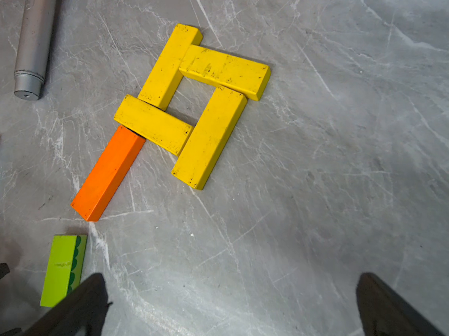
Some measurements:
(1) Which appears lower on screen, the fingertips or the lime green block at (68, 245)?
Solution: The fingertips are lower in the photo.
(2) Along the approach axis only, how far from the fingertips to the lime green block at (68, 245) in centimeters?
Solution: The lime green block: 11.3 cm.
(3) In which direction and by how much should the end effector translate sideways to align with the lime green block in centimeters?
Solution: Probably 15.7 cm to the left.
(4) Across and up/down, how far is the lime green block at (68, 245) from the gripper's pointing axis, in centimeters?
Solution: Go 15.7 cm to the left and 10.3 cm down.
